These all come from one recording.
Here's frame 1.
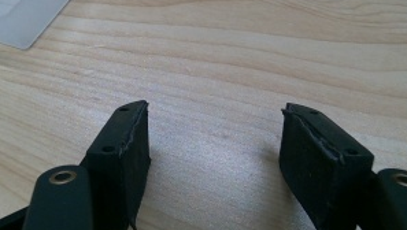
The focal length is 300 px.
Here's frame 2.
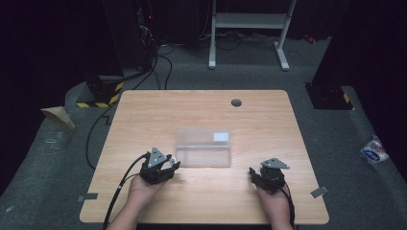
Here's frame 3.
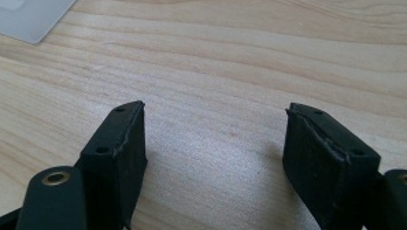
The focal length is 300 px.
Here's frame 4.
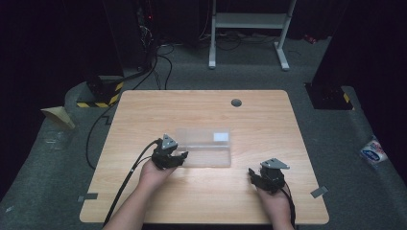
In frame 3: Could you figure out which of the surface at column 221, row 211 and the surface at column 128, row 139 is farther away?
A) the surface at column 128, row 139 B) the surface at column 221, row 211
B) the surface at column 221, row 211

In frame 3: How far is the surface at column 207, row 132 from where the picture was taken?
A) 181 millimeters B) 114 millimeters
B) 114 millimeters

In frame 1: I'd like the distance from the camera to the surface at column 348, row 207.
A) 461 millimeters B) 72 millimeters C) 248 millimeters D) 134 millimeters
B) 72 millimeters

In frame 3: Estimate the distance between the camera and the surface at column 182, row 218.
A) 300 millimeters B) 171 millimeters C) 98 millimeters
C) 98 millimeters

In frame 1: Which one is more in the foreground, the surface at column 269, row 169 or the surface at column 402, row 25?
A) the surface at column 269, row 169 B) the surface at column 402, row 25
A) the surface at column 269, row 169

